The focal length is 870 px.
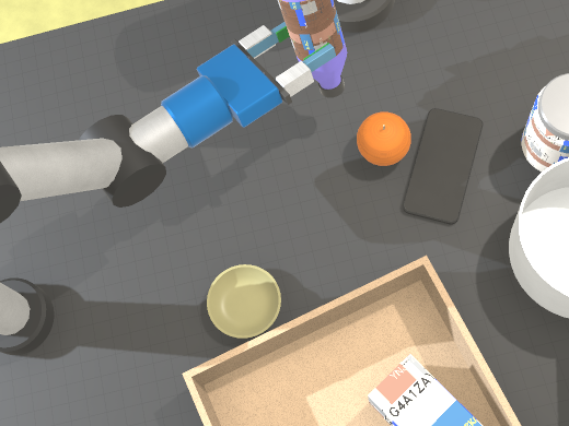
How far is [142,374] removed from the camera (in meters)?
1.042

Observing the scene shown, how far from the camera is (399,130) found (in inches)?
41.12

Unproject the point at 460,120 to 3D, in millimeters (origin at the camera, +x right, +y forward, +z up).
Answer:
(218, 1092, 115)

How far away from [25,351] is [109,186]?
10.75 inches

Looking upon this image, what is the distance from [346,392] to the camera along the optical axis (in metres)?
1.008

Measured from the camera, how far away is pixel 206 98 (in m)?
0.931

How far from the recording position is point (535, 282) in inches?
37.96

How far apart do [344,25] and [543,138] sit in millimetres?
305

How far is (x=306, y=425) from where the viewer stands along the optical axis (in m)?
1.001

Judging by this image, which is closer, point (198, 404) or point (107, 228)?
point (198, 404)

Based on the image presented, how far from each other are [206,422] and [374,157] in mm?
367

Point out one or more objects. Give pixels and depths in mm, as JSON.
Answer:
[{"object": "bowl", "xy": [243, 300], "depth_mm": 1053}, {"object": "phone", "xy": [442, 166], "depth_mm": 1075}, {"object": "box", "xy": [428, 415], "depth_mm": 920}, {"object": "jar", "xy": [567, 120], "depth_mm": 960}]

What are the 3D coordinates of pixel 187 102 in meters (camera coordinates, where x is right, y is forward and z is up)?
(-0.103, 0.930, 0.119)

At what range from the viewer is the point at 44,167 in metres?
0.819

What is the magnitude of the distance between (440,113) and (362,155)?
11.7 cm

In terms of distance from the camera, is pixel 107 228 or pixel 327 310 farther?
pixel 107 228

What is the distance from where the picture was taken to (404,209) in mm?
1065
